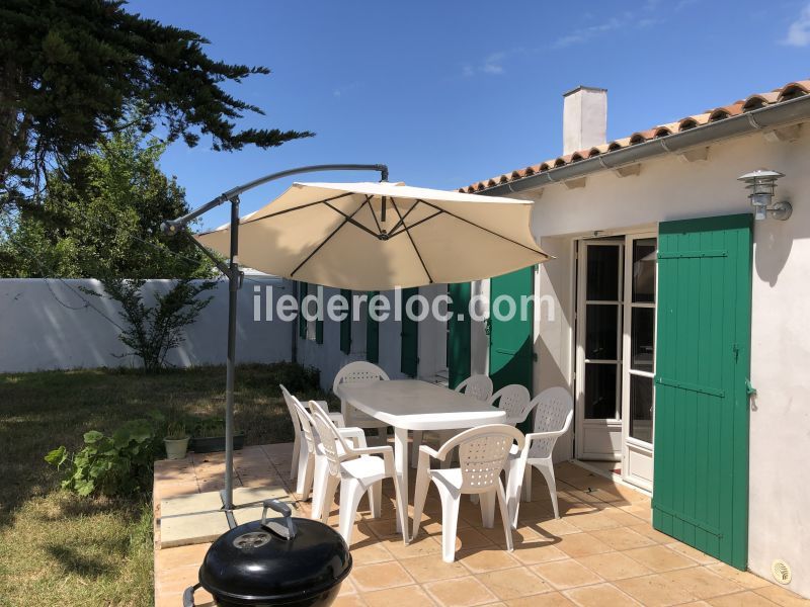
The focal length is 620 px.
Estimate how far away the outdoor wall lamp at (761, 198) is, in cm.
341.8
